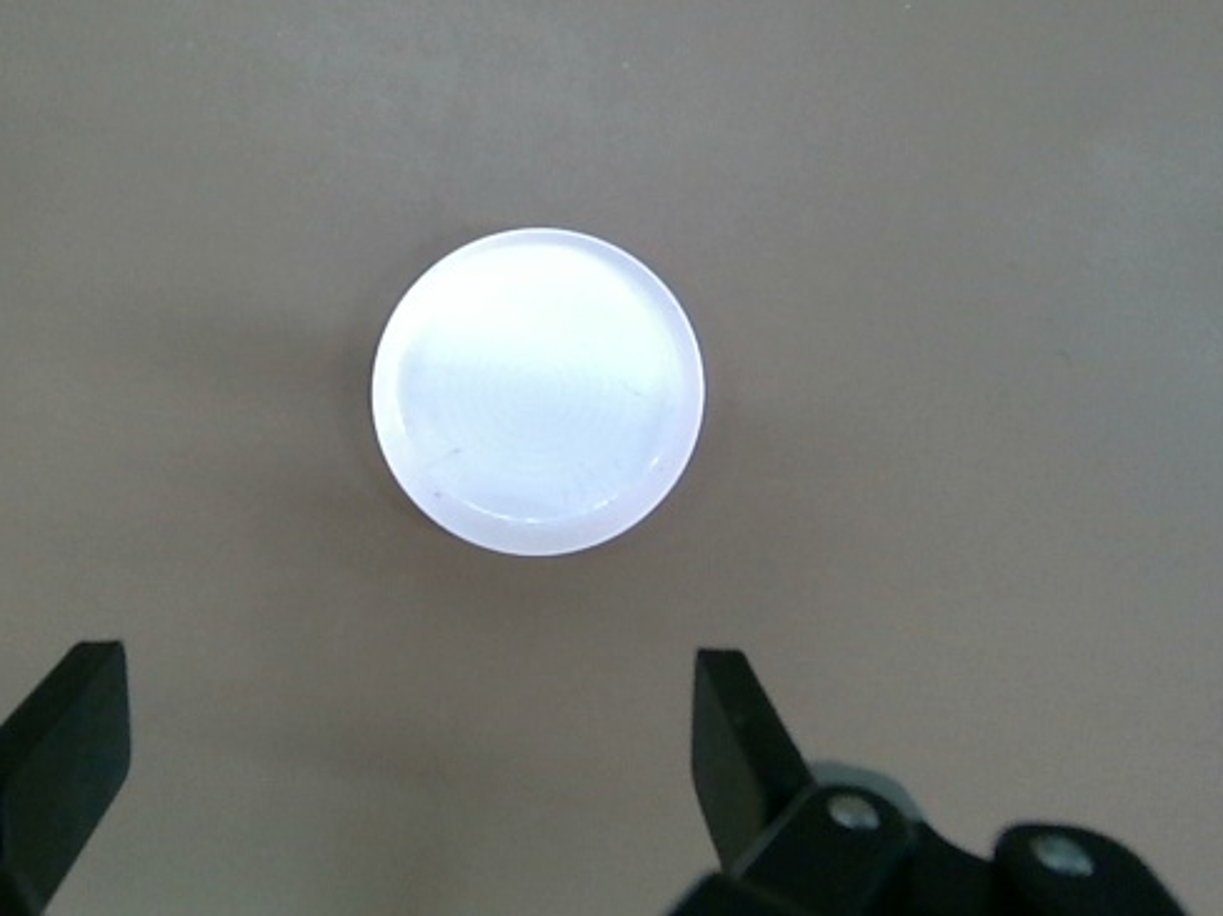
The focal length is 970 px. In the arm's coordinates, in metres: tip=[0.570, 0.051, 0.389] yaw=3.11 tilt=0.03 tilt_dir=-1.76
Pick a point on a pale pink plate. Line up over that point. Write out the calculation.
Pale pink plate: pixel (541, 391)
Spot straight below the gripper: (455, 364)
Error right in the image ≈ 0.049 m
Error up in the image ≈ -0.016 m
Image right, in the arm's axes = (cos(yaw), sin(yaw)) = (cos(3.11), sin(3.11)) = (-1.000, 0.032)
Image up, in the arm's axes = (-sin(yaw), cos(yaw)) = (-0.032, -1.000)
Move = error right × image right + error up × image up = 0.049 × (-1.000, 0.032) + (-0.016) × (-0.032, -1.000) = (-0.048, 0.018) m
Goal = tip + move = (0.570, 0.051) + (-0.048, 0.018) = (0.522, 0.069) m
Distance to move = √((-0.048)² + 0.018²) = 0.051 m
Lined up before the move (within 0.02 m)? 0.051 ≥ 0.02, so no
